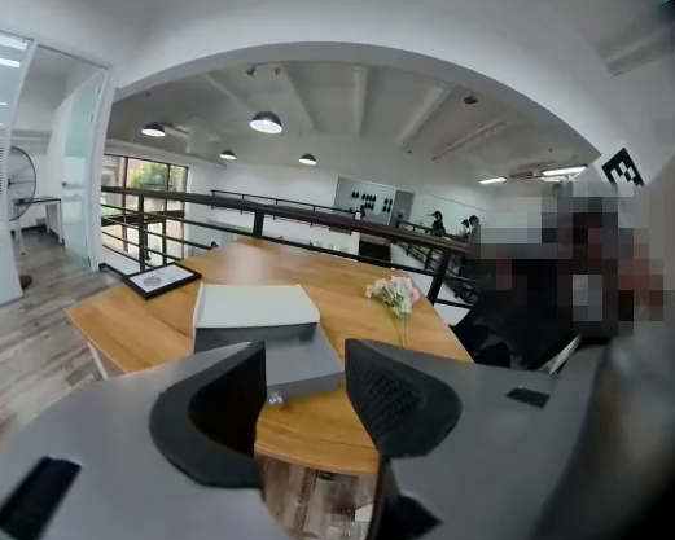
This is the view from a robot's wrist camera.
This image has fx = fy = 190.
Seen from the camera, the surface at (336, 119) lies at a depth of 4826 mm.
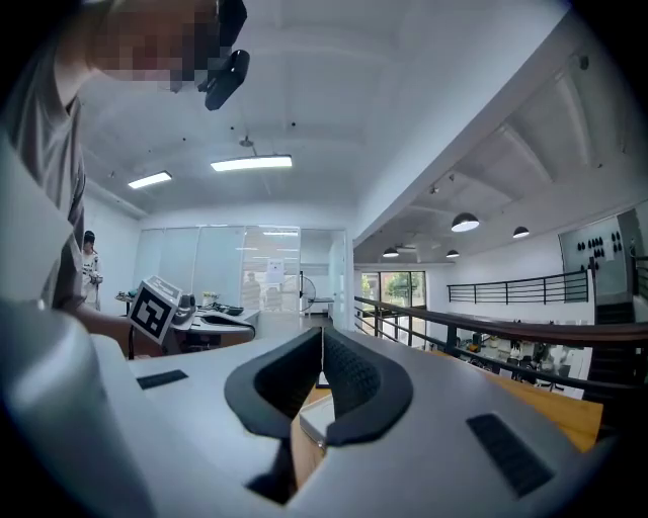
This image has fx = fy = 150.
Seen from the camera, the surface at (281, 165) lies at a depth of 1913 mm.
